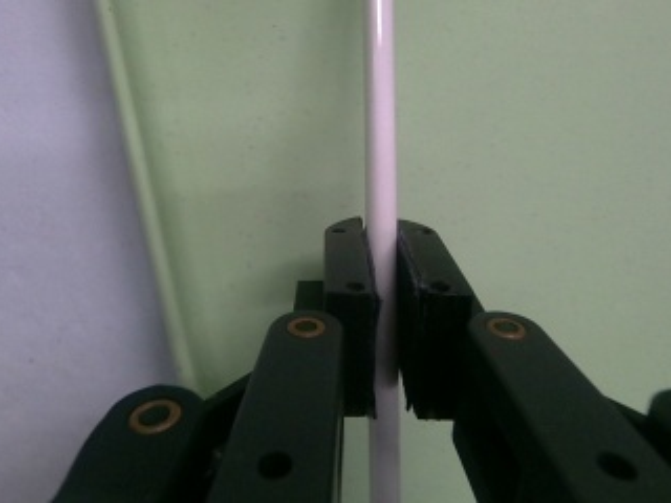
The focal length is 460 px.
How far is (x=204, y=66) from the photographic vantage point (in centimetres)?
11.0

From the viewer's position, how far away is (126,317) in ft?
0.330

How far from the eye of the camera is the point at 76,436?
0.095 meters

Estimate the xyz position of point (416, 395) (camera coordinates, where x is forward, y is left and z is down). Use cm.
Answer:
(8.2, -1.4, 2.6)

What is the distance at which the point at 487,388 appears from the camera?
0.066 m

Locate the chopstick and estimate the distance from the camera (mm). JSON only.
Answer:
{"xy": [380, 126], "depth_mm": 96}

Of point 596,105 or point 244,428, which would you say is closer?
point 244,428

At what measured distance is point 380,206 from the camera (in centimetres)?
9.5

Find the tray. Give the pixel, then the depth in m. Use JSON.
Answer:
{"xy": [567, 158], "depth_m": 0.157}

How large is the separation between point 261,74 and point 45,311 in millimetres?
75

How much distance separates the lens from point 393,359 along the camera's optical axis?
3.49 inches

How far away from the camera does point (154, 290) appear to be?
10.3 centimetres

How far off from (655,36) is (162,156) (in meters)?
0.199

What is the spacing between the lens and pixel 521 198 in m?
0.146

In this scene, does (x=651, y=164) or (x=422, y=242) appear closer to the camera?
(x=422, y=242)

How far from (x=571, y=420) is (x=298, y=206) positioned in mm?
79

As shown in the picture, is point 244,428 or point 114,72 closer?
point 244,428

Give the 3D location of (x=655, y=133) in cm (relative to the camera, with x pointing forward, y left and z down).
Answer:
(17.8, -12.5, -4.6)

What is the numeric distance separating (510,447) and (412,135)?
94 millimetres
